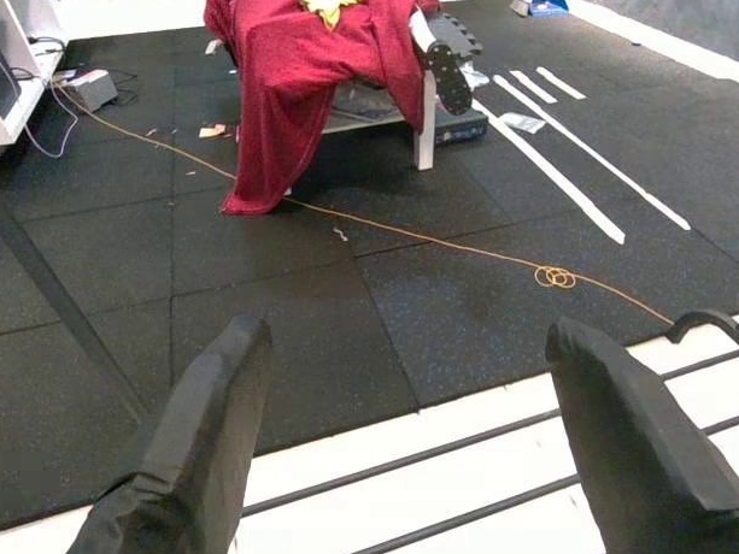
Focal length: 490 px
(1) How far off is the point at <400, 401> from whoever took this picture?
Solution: 91.0 centimeters.
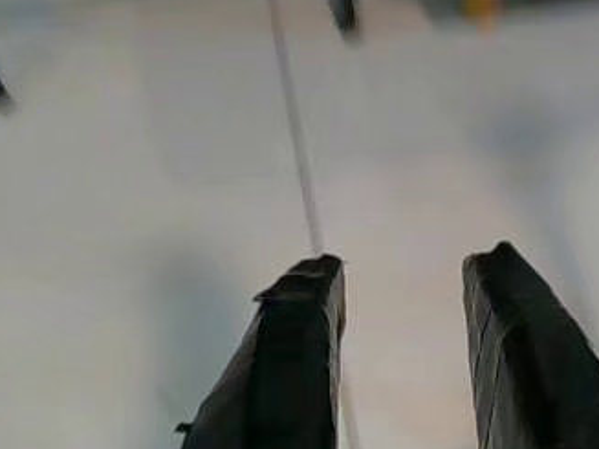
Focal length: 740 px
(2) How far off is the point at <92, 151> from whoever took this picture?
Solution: 80.4 centimeters.
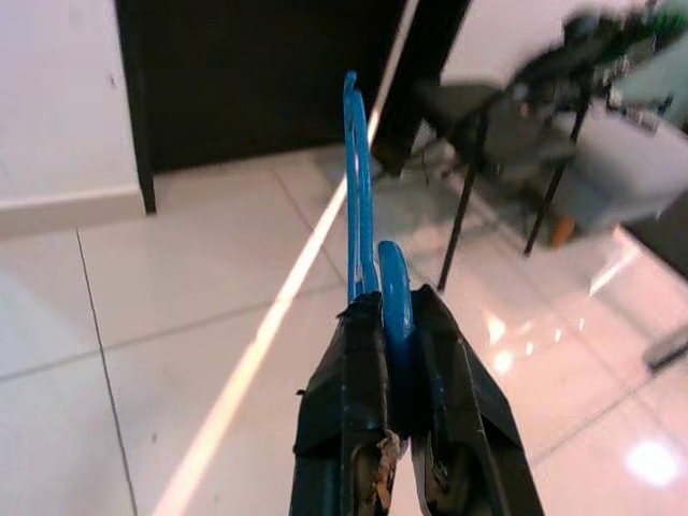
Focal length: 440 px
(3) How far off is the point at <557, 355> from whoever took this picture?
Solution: 111.1 centimeters.
